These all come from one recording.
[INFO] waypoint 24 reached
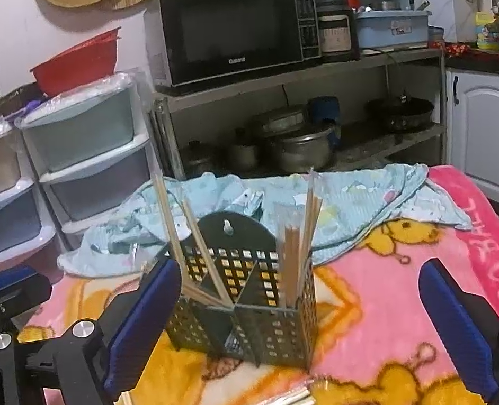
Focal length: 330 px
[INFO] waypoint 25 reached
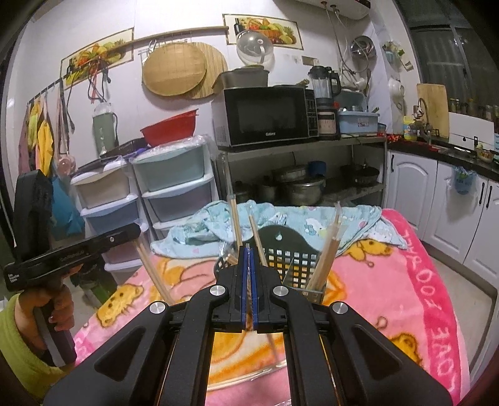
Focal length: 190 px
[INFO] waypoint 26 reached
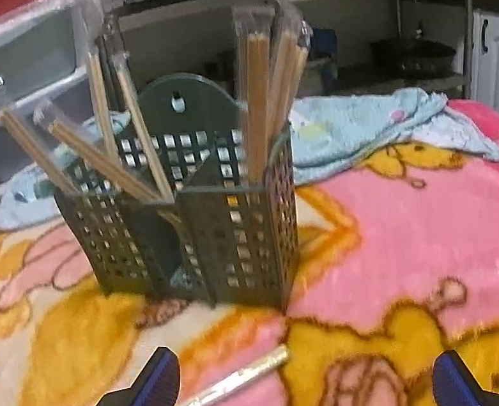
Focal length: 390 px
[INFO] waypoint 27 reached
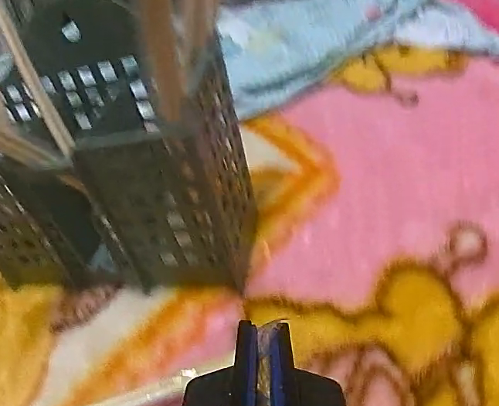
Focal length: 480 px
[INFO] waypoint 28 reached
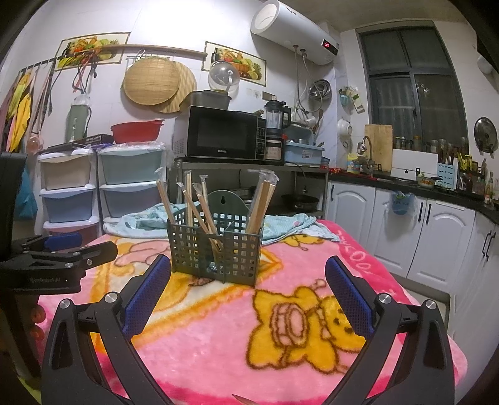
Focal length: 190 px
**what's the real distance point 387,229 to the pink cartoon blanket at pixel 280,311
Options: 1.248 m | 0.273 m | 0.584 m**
1.248 m

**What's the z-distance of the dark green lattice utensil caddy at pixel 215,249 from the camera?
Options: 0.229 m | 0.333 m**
0.333 m

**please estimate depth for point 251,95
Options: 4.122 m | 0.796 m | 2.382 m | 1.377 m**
1.377 m

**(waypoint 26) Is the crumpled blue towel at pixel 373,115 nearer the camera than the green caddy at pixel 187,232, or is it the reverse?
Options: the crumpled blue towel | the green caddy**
the green caddy

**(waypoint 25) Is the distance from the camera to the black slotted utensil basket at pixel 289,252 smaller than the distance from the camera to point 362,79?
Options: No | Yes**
Yes

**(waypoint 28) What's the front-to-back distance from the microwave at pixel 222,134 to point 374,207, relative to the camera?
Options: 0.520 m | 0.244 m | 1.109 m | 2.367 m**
0.244 m

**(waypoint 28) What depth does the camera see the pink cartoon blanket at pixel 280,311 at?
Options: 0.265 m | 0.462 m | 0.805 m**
0.265 m

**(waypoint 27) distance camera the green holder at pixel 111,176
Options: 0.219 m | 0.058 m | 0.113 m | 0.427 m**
0.219 m

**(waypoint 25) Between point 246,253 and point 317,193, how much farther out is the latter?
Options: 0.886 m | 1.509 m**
0.886 m

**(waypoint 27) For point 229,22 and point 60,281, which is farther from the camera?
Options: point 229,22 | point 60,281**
point 229,22

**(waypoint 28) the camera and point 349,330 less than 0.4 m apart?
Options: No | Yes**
Yes

